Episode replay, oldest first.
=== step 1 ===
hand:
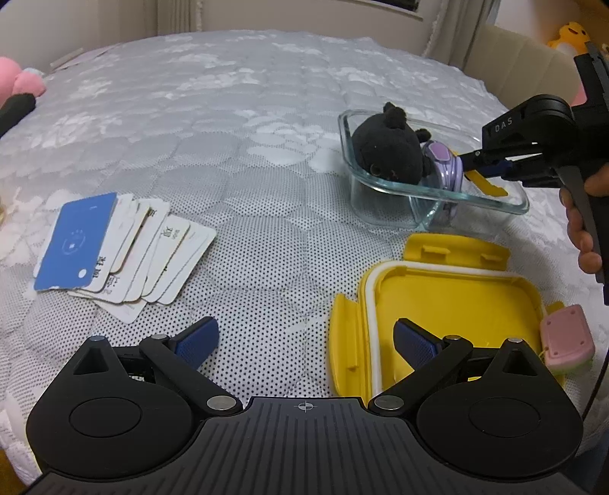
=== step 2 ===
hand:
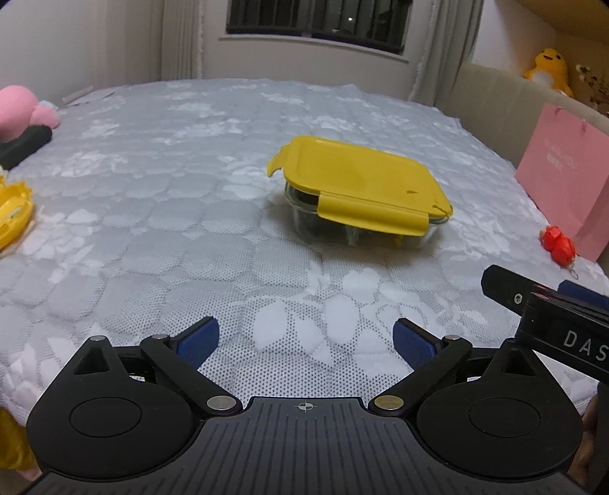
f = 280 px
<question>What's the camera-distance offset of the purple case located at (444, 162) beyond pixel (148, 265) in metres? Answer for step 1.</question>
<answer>0.045 metres</answer>
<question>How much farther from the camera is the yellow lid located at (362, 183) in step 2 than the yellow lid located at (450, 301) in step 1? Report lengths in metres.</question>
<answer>0.108 metres</answer>
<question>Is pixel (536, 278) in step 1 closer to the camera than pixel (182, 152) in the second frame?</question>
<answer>Yes</answer>
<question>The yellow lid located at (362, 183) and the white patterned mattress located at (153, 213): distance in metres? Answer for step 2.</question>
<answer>0.257 metres</answer>
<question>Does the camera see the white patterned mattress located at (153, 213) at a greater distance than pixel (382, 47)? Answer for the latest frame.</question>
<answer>No</answer>
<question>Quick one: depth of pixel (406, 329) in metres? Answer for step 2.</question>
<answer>0.122 metres</answer>
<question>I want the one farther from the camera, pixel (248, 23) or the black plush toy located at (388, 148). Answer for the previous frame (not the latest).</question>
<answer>Pixel (248, 23)</answer>
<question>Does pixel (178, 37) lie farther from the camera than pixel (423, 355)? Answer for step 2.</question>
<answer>Yes</answer>
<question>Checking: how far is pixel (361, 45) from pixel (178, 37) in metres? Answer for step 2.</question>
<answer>1.364 metres</answer>
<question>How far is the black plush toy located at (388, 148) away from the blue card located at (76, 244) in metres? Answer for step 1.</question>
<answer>0.260 metres</answer>
